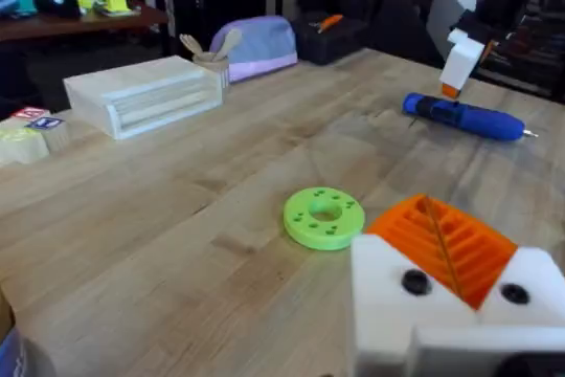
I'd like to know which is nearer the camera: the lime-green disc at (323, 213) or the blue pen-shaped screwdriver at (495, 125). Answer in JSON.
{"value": "lime-green disc"}
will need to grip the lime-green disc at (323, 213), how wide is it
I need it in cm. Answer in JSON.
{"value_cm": 8.8}
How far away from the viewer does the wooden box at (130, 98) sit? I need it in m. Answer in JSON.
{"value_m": 0.537}
